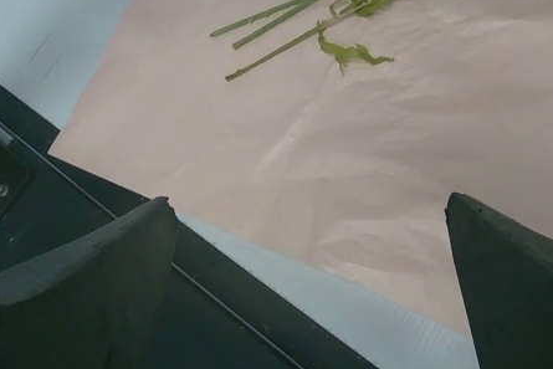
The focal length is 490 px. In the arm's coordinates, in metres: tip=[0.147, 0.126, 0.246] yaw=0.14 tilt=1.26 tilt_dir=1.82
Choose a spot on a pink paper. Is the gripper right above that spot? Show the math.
Pink paper: at (476, 131)
Where the gripper would land: (411, 280)
Gap right in the image ~ 0.058 m
Gap up in the image ~ 0.113 m
Image right, in the arm's axes = (cos(yaw), sin(yaw)) = (cos(0.14), sin(0.14)) = (0.990, 0.140)
Image up, in the arm's axes = (-sin(yaw), cos(yaw)) = (-0.140, 0.990)
Move = gap right * image right + gap up * image up = 0.058 * (0.990, 0.140) + 0.113 * (-0.140, 0.990) = (0.042, 0.120) m
New position = tip + move = (0.147, 0.126) + (0.042, 0.120) = (0.189, 0.246) m
Length of the move = sqrt(0.042**2 + 0.120**2) = 0.127 m
Lined up (within 0.02 m)? 0.127 >= 0.02, so no
